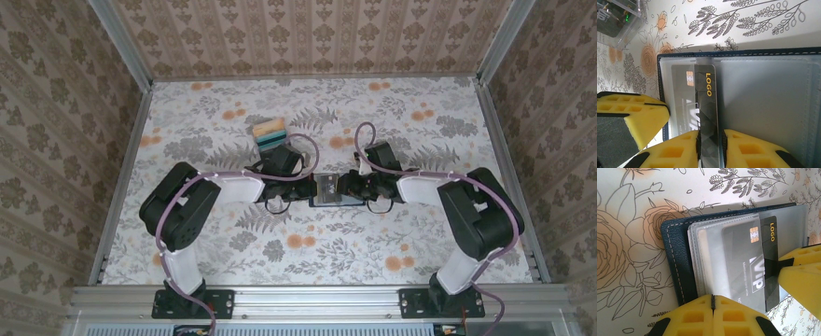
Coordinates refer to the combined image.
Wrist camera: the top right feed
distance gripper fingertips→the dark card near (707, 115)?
around 14 mm
